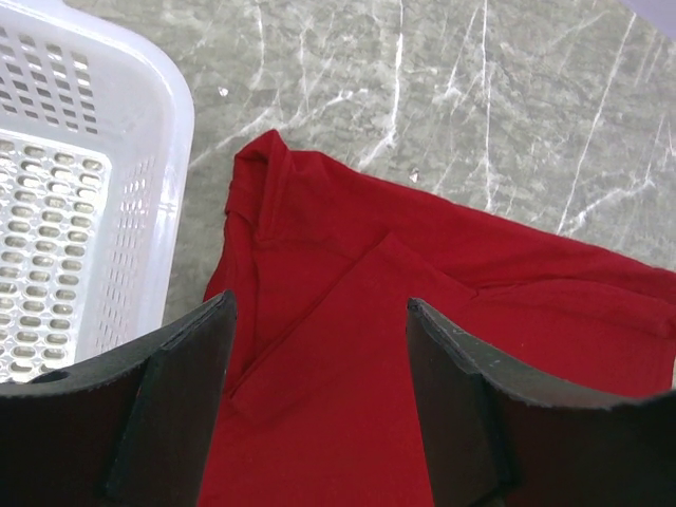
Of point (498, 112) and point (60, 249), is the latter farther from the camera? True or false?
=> false
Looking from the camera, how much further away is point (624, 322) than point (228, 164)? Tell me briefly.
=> Roughly 0.181 meters farther from the camera.
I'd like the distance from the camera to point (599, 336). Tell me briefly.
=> Looks like 0.480 meters.
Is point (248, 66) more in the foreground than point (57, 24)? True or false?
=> false
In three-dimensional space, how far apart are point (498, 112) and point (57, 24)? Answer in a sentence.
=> It comes to 0.375 meters.
